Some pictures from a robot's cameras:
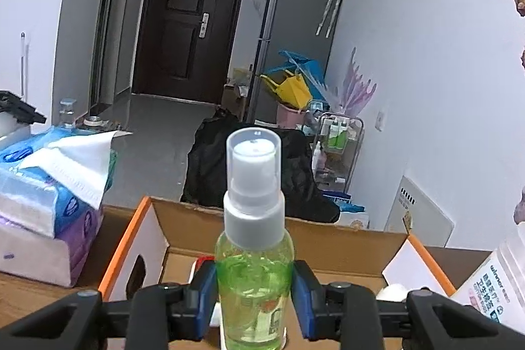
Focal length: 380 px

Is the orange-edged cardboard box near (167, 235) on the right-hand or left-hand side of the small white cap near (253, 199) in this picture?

Left.

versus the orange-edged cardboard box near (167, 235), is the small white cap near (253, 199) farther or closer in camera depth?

Closer.

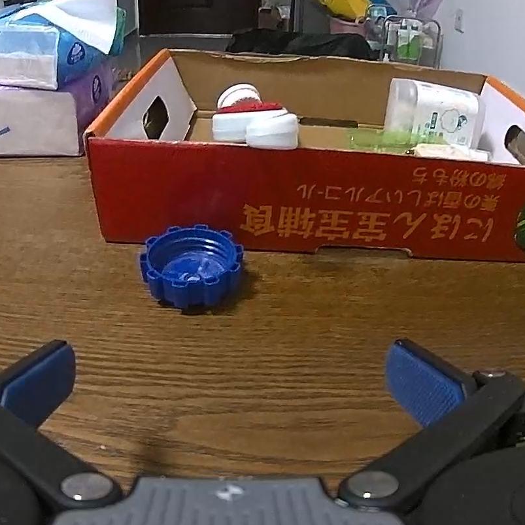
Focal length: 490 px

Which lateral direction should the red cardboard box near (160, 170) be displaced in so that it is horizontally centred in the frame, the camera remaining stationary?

Right.

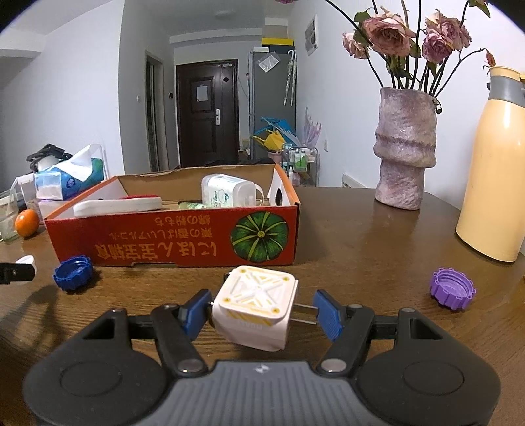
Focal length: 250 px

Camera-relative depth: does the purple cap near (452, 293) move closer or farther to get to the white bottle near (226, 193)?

Farther.

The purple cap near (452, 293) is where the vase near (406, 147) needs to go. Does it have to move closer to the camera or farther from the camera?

Closer.

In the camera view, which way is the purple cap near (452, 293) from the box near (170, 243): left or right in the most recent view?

Right.

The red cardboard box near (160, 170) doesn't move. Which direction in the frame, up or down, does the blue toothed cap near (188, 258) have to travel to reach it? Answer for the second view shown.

Up.

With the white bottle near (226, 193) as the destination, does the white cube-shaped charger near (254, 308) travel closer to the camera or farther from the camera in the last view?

Farther.

